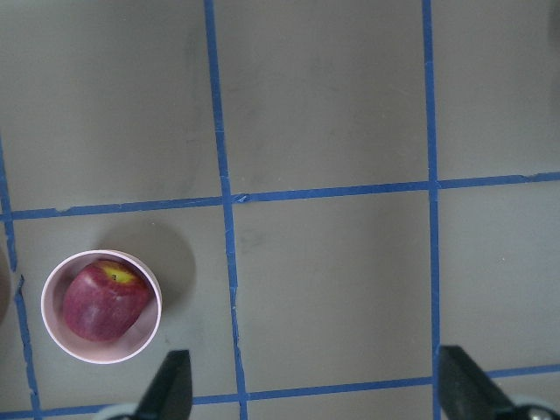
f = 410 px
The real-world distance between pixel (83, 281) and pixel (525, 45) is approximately 530mm.
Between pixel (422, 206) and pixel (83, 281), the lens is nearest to pixel (83, 281).
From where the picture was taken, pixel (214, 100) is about 441mm away.
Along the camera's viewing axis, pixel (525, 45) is 447mm out.
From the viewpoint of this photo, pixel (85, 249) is 457mm away.
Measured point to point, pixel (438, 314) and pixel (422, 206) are 132mm apart.
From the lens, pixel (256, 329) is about 476mm away.
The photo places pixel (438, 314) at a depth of 484mm.
